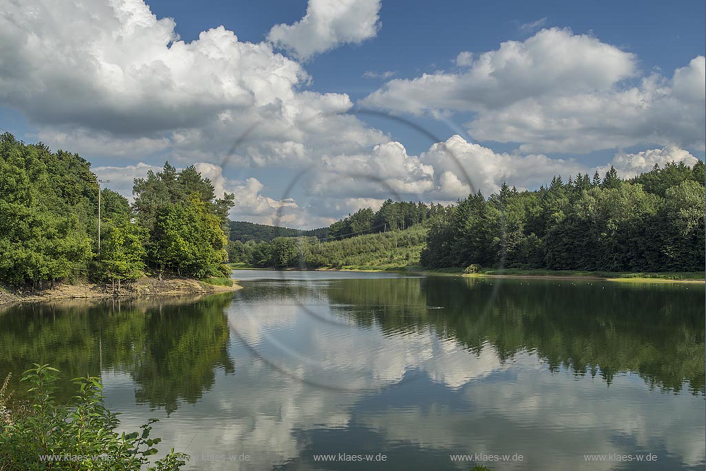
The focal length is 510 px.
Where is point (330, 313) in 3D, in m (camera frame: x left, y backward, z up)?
(1.81, -41.62, -6.32)

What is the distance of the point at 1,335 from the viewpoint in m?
31.6

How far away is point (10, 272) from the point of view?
52.2 metres

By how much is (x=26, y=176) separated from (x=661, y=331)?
2309 inches

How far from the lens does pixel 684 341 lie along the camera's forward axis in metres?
29.7

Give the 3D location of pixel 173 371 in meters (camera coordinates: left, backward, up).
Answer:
(8.03, -22.97, -6.09)

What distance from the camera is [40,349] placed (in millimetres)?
26891

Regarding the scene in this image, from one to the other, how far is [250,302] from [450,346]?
2997cm

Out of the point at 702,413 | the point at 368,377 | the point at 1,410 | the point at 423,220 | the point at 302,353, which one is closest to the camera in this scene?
the point at 1,410

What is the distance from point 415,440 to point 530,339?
18285mm

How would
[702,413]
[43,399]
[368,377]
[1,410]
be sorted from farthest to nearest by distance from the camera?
[368,377], [702,413], [1,410], [43,399]

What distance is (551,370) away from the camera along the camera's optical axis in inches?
906

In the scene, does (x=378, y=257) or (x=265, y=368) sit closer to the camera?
(x=265, y=368)

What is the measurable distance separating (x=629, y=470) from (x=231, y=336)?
24.2 m

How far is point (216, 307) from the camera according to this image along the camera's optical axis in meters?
49.3

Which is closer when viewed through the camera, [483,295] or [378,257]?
[483,295]

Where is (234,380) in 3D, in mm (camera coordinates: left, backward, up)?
(4897, -21203, -5986)

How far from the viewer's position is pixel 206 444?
1438 cm

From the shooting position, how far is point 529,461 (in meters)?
13.3

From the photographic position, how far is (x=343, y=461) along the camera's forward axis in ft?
43.9

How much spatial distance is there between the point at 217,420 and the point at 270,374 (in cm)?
646

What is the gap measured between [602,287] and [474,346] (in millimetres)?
52899
